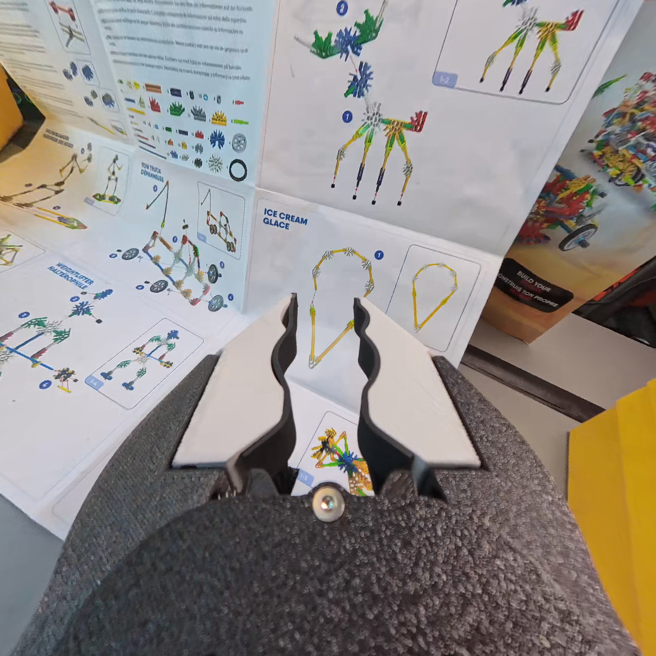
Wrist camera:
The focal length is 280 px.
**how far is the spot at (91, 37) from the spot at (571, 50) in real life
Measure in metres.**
0.355m

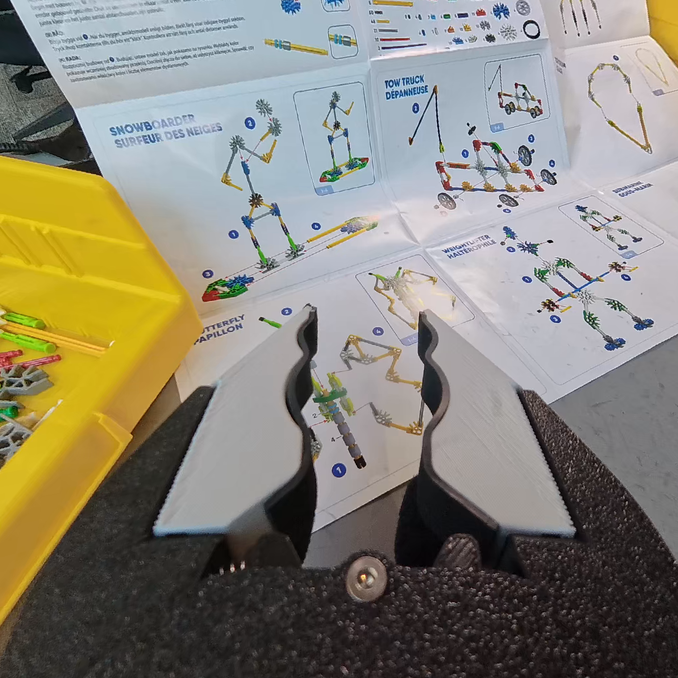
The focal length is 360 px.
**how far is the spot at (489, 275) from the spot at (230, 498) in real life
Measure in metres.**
0.238m

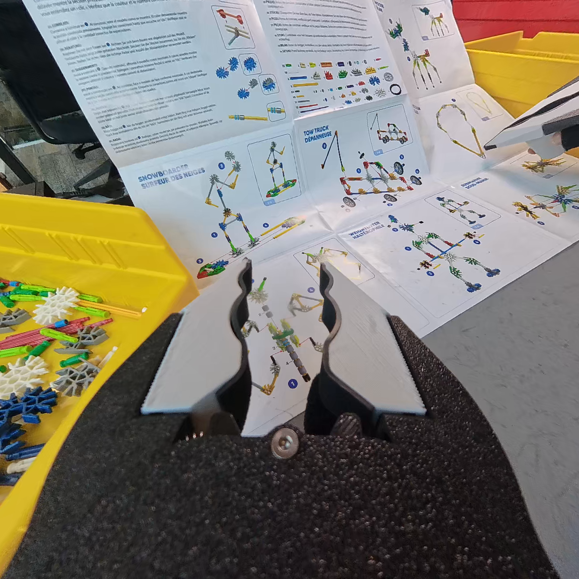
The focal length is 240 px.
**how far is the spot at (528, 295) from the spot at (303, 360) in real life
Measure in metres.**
0.207m

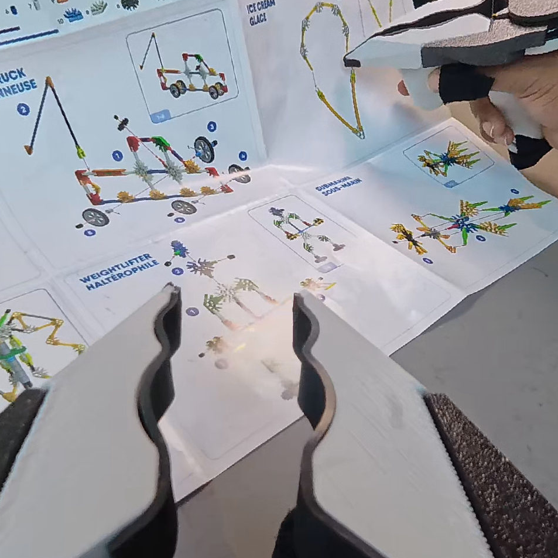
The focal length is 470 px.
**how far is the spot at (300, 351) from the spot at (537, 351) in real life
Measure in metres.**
0.198m

